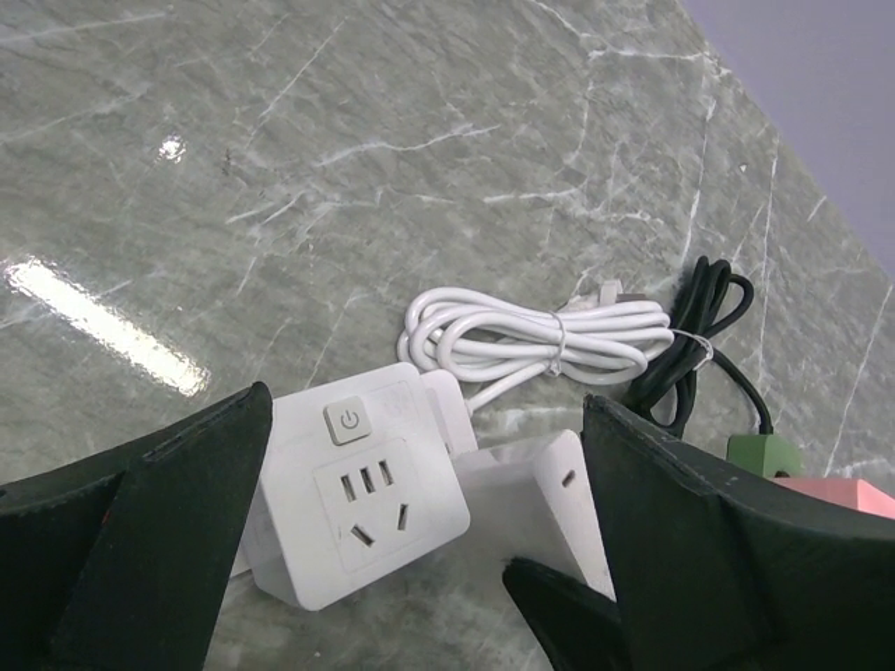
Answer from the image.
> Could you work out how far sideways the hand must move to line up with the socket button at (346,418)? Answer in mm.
left: 24
